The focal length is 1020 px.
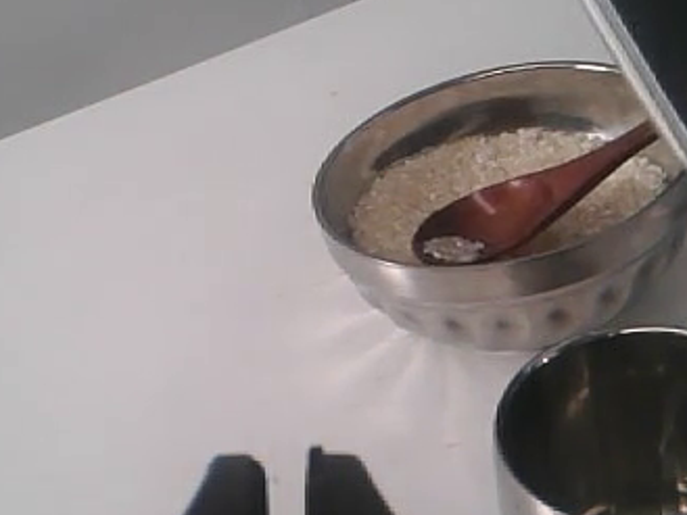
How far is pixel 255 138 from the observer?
2.191ft

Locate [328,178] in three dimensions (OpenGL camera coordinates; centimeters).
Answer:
(-0.7, 3.7, -48.4)

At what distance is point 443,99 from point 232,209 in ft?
0.53

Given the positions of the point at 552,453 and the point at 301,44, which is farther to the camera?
the point at 301,44

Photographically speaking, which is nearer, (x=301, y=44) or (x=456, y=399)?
(x=456, y=399)

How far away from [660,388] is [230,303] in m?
0.25

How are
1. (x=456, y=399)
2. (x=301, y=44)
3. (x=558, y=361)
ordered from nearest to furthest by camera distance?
(x=558, y=361) < (x=456, y=399) < (x=301, y=44)

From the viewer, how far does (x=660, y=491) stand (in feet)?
1.27

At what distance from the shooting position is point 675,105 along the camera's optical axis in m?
0.23

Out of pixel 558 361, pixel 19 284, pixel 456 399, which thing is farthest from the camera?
pixel 19 284

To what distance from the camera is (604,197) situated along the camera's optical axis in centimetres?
47.8

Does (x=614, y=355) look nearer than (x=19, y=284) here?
Yes

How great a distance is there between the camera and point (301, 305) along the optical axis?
1.729ft

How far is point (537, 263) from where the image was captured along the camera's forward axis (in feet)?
1.29

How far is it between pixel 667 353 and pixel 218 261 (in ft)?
0.95

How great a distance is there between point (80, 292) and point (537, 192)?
0.27 m

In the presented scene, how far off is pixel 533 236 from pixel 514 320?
2.03 inches

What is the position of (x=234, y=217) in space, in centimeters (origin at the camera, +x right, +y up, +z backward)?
(-6.4, 2.3, -60.3)

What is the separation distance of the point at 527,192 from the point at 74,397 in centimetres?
24.7

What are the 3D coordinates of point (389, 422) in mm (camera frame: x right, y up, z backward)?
(20, -73, -459)

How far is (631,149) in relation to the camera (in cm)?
42.5

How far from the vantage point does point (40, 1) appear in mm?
1000

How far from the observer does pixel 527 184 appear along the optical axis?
1.504 ft
